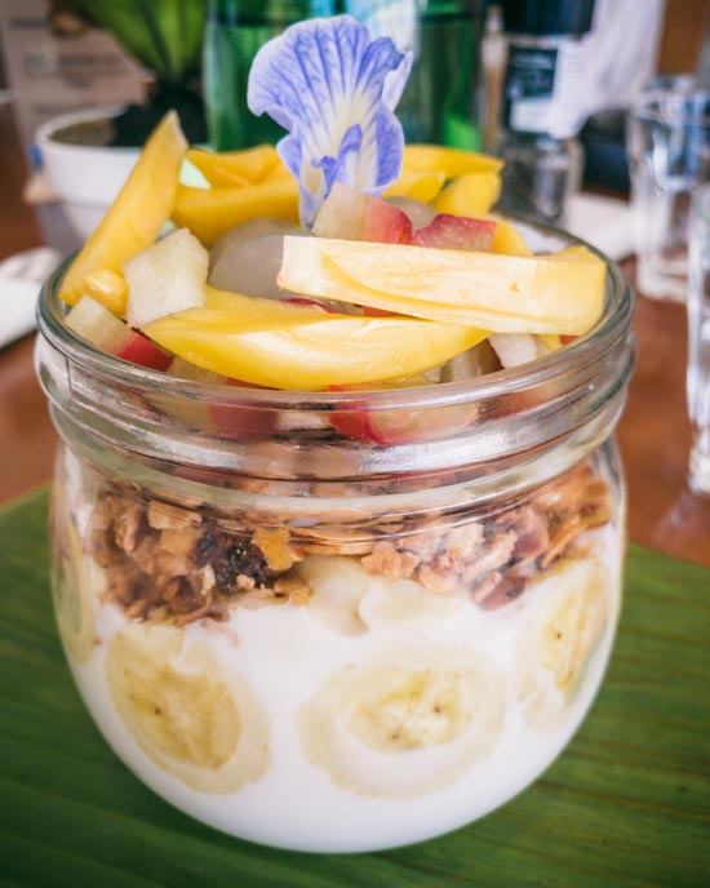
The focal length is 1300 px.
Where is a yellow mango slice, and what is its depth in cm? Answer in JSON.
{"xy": [309, 346], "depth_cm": 18.0}
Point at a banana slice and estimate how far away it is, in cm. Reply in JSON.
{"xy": [404, 720], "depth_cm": 19.7}
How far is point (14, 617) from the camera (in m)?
0.27
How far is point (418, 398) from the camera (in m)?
0.18
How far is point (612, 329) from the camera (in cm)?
20.1
